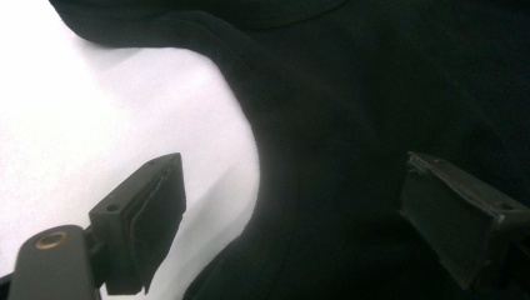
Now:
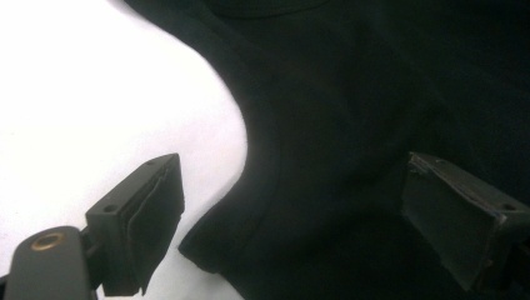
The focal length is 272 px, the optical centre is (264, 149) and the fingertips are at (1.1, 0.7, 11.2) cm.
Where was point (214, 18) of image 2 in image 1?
[219, 22]
